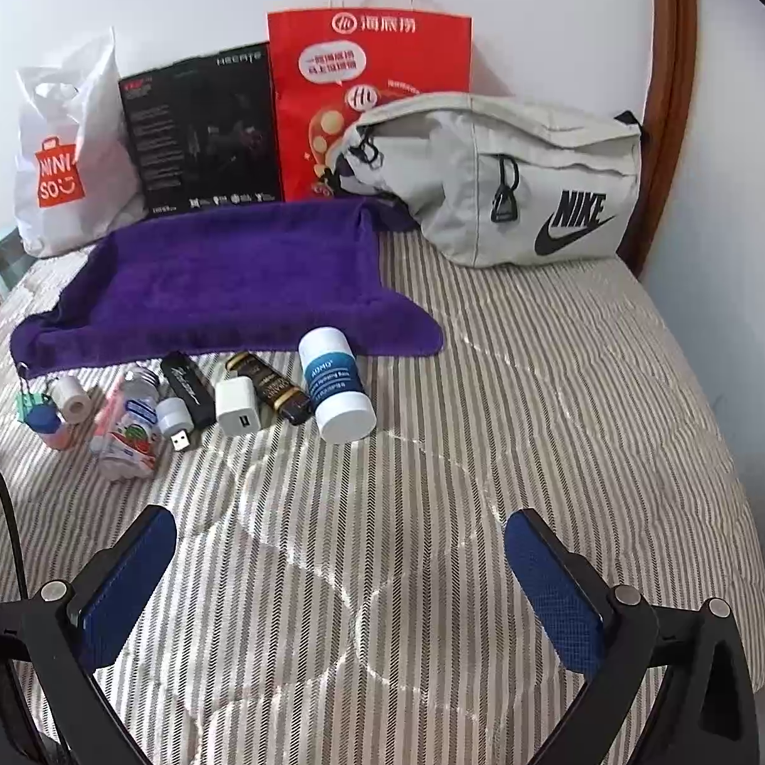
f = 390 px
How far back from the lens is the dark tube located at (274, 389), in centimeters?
26.5 centimeters.
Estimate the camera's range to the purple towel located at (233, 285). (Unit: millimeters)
356 millimeters.
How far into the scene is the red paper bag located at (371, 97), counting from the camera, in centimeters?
33.5 centimeters.
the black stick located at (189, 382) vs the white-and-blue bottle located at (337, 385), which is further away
The black stick.
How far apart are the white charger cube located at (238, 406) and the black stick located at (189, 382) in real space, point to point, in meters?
0.061 meters.
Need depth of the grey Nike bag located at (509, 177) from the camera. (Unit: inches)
11.3 inches.
